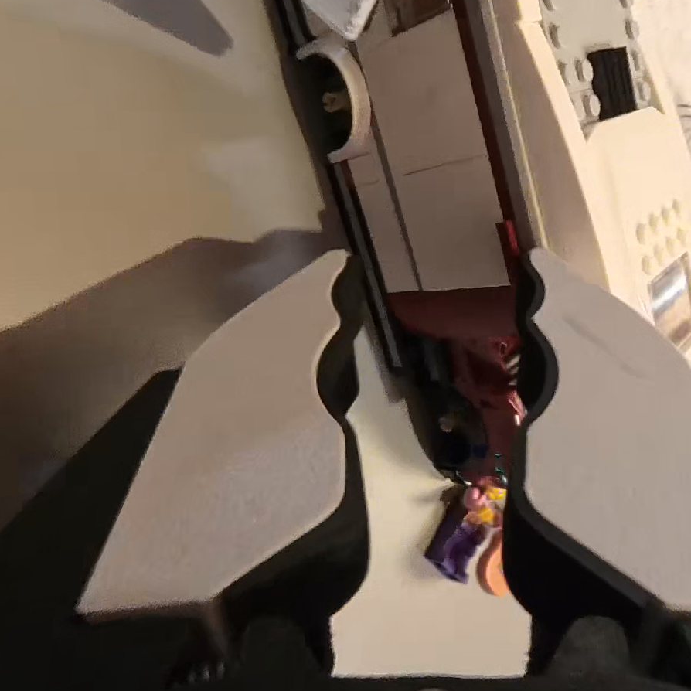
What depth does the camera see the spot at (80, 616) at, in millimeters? 69 millimeters.
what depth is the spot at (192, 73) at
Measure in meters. 0.156 meters.
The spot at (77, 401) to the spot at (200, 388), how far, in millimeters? 59 millimeters.
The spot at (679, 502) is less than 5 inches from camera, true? Yes.
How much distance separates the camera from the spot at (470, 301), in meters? 0.159 meters.
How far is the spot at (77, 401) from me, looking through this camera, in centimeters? 14.3 centimeters.
